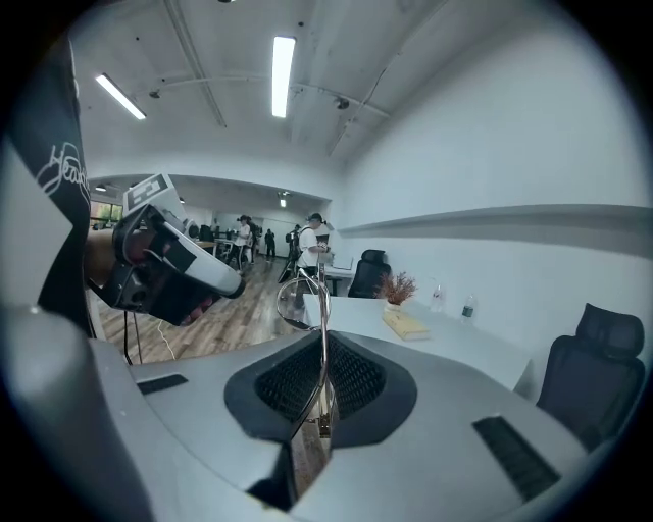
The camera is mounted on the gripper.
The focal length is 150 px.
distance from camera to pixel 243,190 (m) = 4.193
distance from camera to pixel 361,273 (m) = 1.926
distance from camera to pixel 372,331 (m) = 0.642
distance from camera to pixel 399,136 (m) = 1.454
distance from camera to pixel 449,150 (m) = 0.857
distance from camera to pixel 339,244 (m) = 3.309
